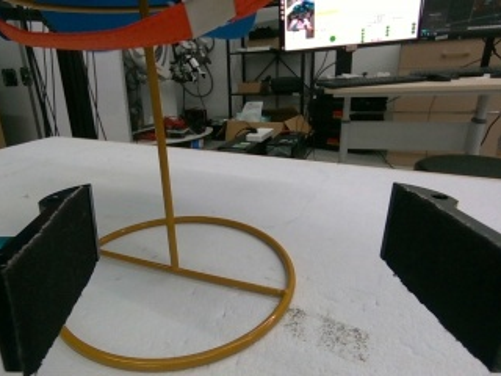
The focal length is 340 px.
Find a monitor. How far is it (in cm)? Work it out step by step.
Position in the image: (349, 19)
Opposite edges: (284, 25), (418, 25)
Size in pixels = 418 - 284 = 134 px
Real size ≈ 52.8 cm
Distance from the camera = focal length × real size / size in pixels = 340 × 52.8 / 134 = 134.0 cm
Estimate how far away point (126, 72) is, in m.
2.869
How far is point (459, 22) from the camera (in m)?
1.529
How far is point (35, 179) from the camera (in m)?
0.455
